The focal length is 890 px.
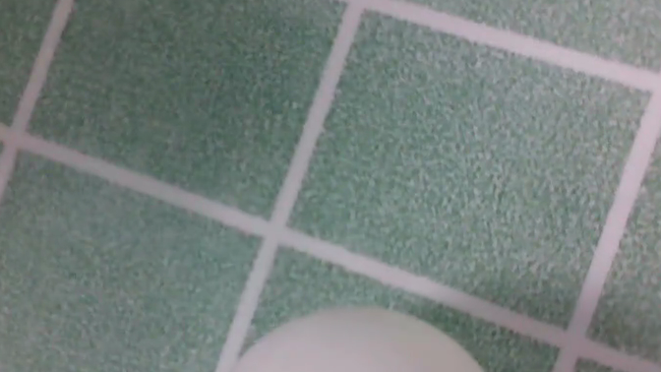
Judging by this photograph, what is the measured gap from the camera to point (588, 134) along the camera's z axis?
131mm

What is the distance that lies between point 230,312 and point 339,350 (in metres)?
0.041

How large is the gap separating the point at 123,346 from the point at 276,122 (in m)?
0.043

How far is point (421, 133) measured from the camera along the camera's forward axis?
13.5 centimetres

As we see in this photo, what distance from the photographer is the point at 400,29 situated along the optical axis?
0.138 metres

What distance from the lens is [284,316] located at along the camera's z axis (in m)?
0.136

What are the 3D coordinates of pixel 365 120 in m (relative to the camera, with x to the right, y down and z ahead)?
(0.005, -0.010, 0.137)

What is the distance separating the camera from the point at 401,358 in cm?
9.9

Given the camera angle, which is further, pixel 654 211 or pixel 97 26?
pixel 97 26

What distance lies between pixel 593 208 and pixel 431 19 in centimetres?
3.7

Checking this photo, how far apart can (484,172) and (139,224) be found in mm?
55

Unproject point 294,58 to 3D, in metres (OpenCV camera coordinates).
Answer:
(-0.006, -0.020, 0.141)

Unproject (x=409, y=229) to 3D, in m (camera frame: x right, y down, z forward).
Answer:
(0.012, 0.007, 0.134)

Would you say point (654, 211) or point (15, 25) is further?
point (15, 25)

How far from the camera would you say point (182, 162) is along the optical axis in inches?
5.60

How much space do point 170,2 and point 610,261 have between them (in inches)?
3.14

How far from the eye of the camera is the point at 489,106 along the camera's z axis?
13.4 cm

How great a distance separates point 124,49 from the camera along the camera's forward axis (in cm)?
14.7

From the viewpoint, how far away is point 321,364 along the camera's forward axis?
9.8 cm
